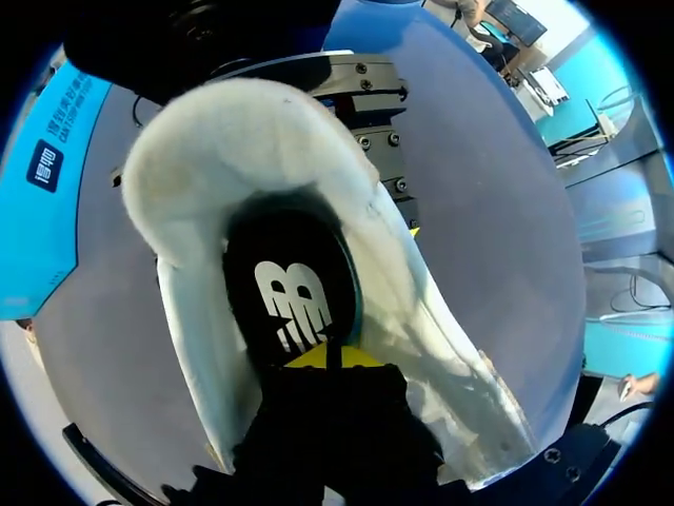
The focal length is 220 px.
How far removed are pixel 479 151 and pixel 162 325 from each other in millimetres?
315

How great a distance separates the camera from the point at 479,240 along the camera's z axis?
157 millimetres

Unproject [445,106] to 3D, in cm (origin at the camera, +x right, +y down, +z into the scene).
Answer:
(11.4, -15.5, 16.9)

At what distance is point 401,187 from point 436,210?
0.085m

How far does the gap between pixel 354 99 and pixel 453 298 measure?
146 millimetres

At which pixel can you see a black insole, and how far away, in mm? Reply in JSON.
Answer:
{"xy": [289, 295], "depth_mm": 99}

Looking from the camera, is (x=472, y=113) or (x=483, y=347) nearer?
(x=483, y=347)

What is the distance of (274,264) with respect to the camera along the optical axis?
0.095 m

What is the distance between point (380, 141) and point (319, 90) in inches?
1.28

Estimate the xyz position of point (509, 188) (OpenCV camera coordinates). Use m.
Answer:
(0.178, -0.072, 0.168)

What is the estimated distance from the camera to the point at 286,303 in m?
0.099

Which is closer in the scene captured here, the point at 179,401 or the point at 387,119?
the point at 387,119

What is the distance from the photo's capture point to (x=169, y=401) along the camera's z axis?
0.116 meters

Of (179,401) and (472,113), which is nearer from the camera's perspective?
(179,401)

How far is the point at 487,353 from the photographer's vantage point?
14.9cm

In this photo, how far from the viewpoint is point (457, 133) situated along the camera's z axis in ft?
0.545

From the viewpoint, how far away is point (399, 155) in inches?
3.24

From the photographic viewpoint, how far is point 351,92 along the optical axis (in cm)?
6.1
